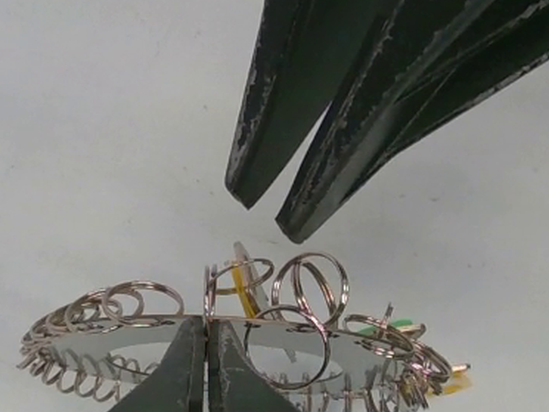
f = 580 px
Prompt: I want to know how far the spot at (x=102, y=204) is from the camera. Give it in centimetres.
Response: 44.8 cm.

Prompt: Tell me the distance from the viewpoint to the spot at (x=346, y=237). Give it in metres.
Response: 0.397 m.

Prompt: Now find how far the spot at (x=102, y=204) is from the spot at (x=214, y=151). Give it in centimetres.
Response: 9.8 cm.

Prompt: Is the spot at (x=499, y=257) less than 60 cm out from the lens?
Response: Yes.

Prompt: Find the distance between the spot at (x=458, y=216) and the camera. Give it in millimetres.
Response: 389 mm.

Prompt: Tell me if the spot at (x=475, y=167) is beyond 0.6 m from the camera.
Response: No.

